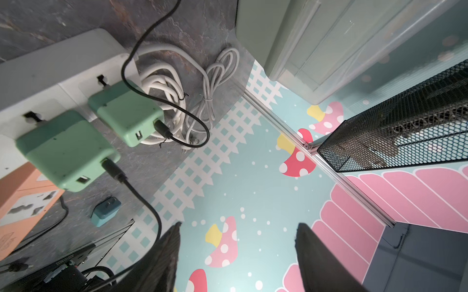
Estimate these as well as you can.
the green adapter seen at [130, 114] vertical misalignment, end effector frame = 0.045 m up
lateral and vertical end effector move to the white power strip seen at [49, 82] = 0.128 m left, 0.072 m up
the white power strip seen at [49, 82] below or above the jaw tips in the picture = above
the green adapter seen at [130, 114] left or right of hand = left
